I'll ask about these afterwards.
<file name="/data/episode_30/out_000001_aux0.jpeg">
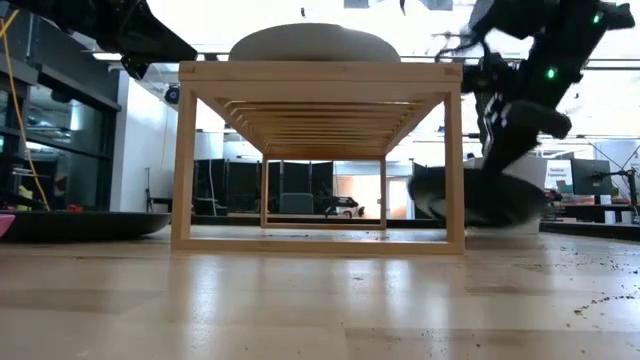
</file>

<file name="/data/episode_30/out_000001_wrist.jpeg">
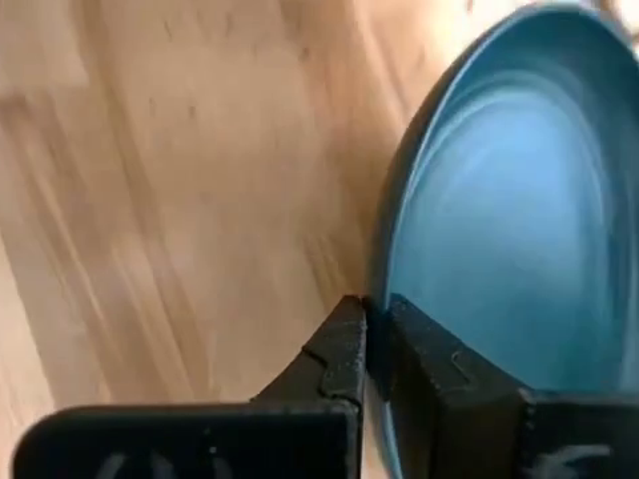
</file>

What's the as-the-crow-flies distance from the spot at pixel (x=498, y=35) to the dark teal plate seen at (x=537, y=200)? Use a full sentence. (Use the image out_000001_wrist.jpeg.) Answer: Between the spot at pixel (x=498, y=35) and the dark teal plate seen at (x=537, y=200), the distance is 0.063 m.
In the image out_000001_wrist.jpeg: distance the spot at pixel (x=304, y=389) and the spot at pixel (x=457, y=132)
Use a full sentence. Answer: As the crow flies, the spot at pixel (x=304, y=389) to the spot at pixel (x=457, y=132) is 0.106 m.
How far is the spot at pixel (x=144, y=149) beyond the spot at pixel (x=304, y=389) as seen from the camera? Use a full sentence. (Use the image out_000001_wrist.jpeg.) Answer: From the camera, the spot at pixel (x=144, y=149) is more distant than the spot at pixel (x=304, y=389) by 0.114 m.
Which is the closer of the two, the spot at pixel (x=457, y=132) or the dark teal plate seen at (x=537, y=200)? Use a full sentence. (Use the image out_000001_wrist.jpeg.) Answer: In the depth comparison of the spot at pixel (x=457, y=132) and the dark teal plate seen at (x=537, y=200), the closer one is the spot at pixel (x=457, y=132).
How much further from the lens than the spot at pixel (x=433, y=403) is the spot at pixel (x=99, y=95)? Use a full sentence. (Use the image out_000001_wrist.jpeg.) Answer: Compared with the spot at pixel (x=433, y=403), the spot at pixel (x=99, y=95) is farther from the lens by 0.113 m.
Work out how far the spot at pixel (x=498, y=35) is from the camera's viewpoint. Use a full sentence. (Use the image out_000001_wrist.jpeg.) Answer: The spot at pixel (x=498, y=35) is at a depth of 0.132 m.
